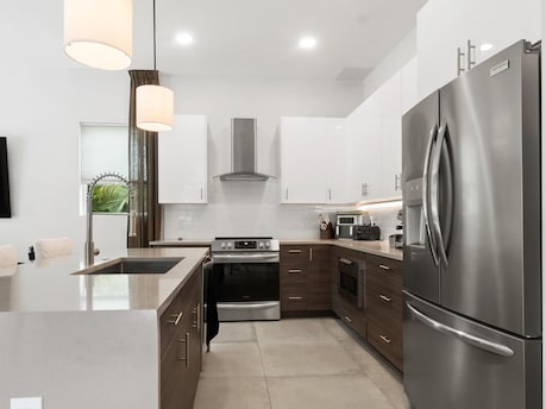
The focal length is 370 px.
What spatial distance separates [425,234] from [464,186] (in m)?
0.38

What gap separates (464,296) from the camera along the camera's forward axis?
1.62 metres

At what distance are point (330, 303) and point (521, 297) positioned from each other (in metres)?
3.02

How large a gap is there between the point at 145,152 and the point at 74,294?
12.1 feet

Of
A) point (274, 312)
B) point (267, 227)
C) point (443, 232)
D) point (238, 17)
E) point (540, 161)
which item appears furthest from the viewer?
point (267, 227)

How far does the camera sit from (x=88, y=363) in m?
0.91

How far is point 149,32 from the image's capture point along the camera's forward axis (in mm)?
3698

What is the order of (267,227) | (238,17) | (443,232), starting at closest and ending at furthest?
(443,232) < (238,17) < (267,227)

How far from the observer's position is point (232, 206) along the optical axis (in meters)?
4.84

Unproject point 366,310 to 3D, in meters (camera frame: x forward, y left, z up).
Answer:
(3.17, -0.80, -0.92)

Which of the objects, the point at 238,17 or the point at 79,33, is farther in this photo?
the point at 238,17

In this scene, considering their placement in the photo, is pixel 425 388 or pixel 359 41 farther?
pixel 359 41

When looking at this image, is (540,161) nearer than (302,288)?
Yes

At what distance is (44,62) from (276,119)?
9.46 ft

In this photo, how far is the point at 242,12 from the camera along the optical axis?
3368 millimetres

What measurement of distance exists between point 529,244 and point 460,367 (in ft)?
2.13

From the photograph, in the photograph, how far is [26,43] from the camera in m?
3.87

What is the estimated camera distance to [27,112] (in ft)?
14.9

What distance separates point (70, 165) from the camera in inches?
181

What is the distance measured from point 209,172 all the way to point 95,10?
335 cm

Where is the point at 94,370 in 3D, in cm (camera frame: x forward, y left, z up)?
(91, 46, -43)

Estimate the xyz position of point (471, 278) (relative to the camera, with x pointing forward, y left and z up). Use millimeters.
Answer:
(1576, -834, -315)

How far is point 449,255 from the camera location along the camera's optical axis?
5.63ft
